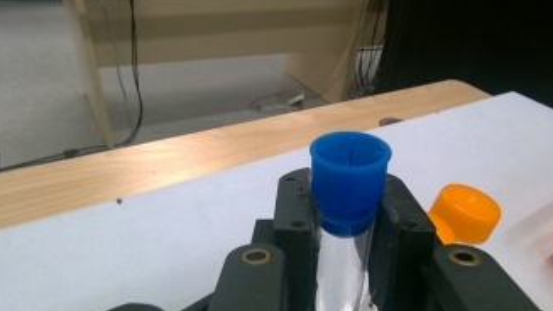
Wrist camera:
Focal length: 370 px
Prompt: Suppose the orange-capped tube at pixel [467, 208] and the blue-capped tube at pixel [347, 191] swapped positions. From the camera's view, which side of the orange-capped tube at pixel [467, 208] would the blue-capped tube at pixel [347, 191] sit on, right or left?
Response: Right

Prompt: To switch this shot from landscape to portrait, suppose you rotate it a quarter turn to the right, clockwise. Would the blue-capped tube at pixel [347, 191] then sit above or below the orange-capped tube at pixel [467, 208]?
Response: Above

